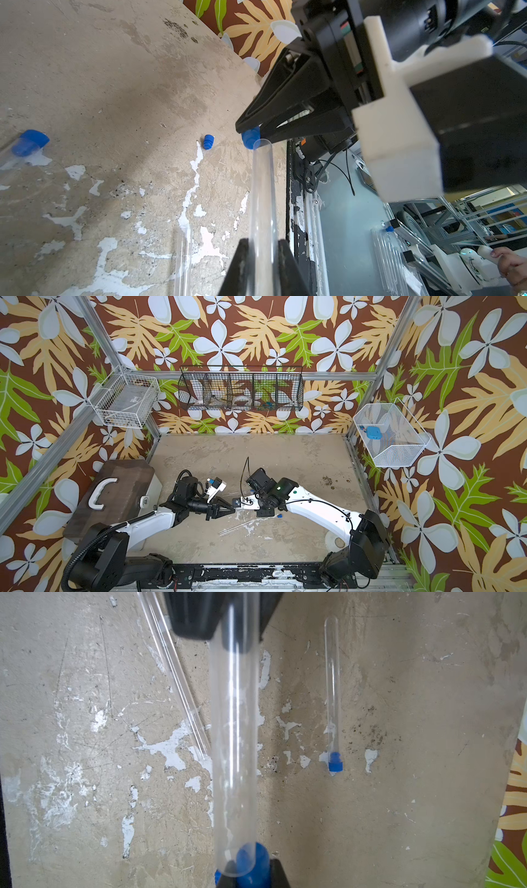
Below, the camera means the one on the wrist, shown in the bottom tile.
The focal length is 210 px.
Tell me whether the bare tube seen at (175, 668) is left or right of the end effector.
left
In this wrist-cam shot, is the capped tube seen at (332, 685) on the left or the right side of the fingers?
right
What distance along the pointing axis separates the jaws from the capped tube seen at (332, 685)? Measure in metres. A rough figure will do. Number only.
0.18
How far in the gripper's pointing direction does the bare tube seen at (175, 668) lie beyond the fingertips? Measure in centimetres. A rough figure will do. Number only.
14
